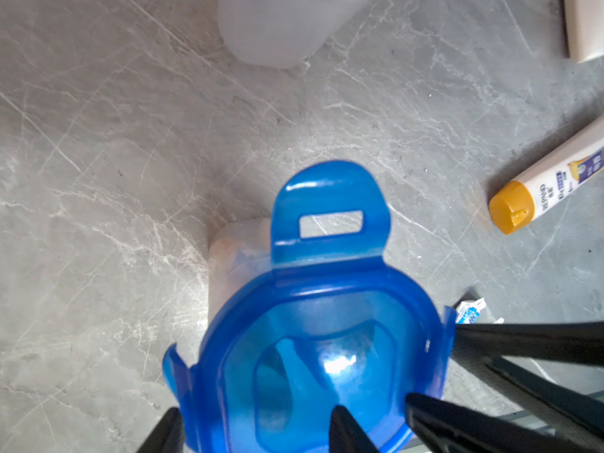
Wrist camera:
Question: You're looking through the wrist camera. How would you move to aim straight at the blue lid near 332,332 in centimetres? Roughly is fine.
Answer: Shift it 2 centimetres to the right and 3 centimetres up.

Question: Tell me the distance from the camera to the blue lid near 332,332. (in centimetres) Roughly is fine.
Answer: The camera is 9 centimetres from the blue lid near 332,332.

